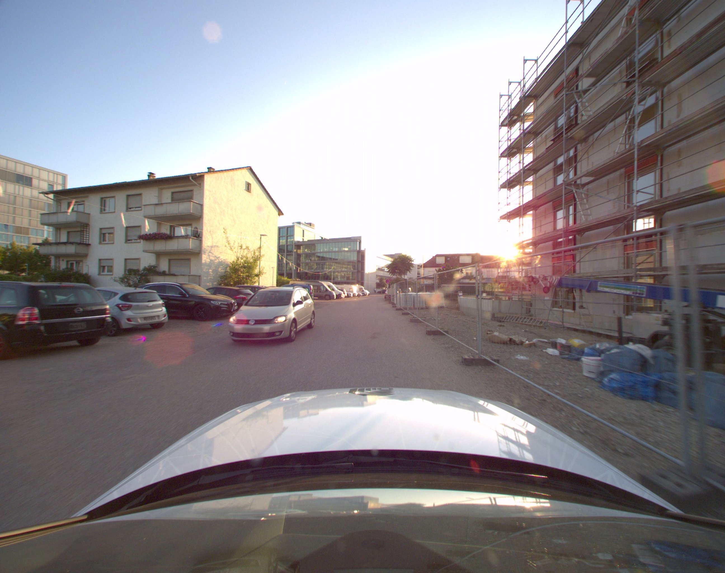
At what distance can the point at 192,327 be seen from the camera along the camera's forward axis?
10295 millimetres

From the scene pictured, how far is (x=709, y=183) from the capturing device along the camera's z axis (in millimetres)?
6779

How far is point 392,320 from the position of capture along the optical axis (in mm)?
12871

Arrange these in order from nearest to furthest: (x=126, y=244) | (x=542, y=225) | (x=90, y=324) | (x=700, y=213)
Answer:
(x=90, y=324), (x=700, y=213), (x=542, y=225), (x=126, y=244)

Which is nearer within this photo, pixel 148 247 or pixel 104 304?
pixel 104 304

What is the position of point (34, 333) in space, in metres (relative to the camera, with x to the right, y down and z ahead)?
(-6.96, 1.00, 5.67)

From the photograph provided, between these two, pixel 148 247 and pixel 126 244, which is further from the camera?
pixel 126 244

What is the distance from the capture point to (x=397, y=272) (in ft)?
128

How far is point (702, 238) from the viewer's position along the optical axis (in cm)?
779

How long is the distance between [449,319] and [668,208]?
820 centimetres

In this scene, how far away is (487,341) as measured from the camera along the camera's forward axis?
7600mm

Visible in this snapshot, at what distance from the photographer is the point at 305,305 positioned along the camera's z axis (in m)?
9.20

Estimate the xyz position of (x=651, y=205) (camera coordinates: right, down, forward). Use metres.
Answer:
(8.57, -2.37, 8.19)

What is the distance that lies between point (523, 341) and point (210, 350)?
794 cm

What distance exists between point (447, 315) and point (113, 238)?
31.9 metres

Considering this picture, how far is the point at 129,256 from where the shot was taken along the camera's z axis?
916 inches

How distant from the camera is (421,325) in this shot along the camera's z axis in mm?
10956

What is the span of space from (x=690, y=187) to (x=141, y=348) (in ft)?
53.0

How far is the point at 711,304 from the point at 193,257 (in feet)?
86.5

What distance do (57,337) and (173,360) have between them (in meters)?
2.72

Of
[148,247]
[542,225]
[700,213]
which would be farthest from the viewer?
[148,247]

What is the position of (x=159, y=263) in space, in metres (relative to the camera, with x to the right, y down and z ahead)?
(-17.40, -1.77, 22.69)

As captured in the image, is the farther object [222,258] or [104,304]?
[222,258]
